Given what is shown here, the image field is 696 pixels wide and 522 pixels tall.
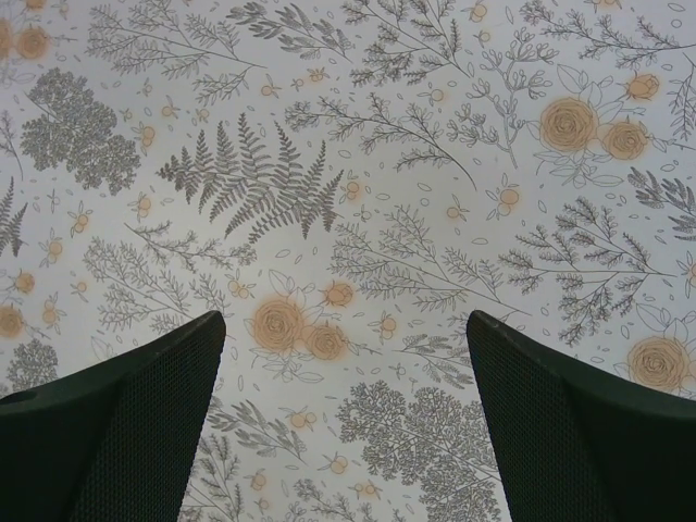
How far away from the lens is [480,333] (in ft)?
0.45

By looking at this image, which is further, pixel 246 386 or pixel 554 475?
pixel 246 386

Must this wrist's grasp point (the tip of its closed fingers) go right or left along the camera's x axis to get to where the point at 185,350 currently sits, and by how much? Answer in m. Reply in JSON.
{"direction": "left", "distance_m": 0.042}

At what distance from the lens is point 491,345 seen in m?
0.12

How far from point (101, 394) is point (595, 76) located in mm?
357

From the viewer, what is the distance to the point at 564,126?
30.8 centimetres

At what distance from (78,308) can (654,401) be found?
414mm

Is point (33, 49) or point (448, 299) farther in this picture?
point (33, 49)

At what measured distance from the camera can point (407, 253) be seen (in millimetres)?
326

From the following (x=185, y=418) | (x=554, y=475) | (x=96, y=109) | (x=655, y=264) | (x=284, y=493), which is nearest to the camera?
(x=554, y=475)

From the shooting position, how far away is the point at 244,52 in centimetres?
34.5

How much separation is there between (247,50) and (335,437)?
1.046 feet

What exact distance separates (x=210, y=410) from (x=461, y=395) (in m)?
0.20

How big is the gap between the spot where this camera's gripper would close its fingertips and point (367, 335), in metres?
0.19

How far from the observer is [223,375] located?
34.9 cm

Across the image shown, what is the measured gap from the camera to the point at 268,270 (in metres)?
0.34

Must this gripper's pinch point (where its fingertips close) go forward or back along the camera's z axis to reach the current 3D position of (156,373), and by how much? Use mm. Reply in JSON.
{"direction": "back", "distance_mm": 52}

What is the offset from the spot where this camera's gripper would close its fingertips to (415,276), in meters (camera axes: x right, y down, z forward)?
(0.053, -0.011, 0.176)

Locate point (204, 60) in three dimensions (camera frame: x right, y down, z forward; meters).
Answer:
(-0.119, -0.170, 0.351)

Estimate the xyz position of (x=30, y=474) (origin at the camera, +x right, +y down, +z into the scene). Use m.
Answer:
(-0.045, 0.030, 0.060)

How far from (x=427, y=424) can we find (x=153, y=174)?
301 millimetres

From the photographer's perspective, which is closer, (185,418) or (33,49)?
(185,418)

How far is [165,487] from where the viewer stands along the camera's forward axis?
0.336 feet

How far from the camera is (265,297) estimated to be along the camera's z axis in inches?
13.52

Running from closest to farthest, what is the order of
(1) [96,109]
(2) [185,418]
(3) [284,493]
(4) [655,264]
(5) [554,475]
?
(5) [554,475], (2) [185,418], (4) [655,264], (3) [284,493], (1) [96,109]

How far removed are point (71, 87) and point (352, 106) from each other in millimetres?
251

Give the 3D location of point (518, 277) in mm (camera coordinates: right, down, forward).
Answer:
(125, 9, 314)
